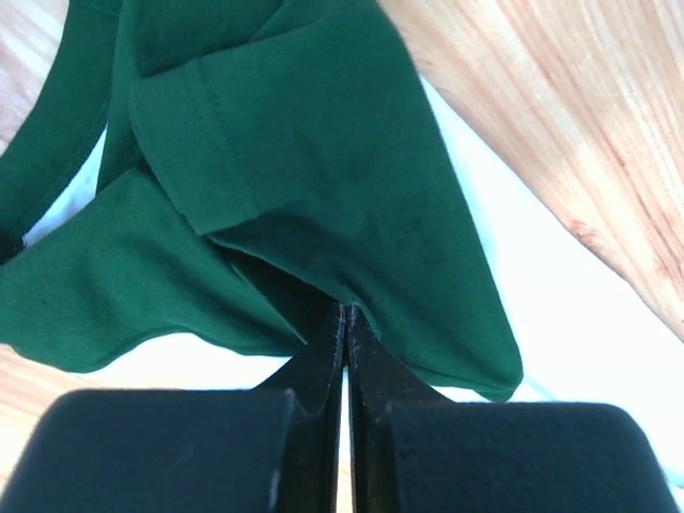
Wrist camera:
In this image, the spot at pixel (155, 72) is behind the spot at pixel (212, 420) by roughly 0.114m.
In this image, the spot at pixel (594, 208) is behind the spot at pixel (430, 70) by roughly 0.051m.
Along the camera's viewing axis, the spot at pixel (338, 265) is 0.190m out.
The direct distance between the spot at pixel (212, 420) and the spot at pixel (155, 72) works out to 0.151m.
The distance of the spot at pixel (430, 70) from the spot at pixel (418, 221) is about 0.067m.
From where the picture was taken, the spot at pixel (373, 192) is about 0.184m away.
